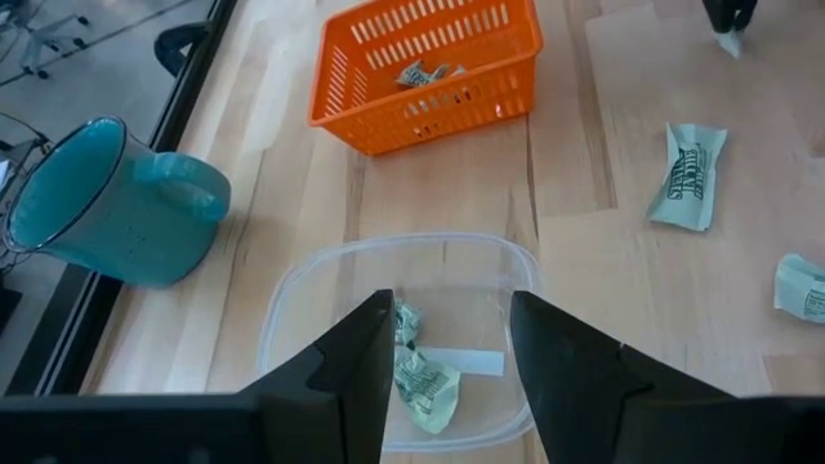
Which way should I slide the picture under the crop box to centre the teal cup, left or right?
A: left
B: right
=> B: right
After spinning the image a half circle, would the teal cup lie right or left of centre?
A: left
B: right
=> B: right
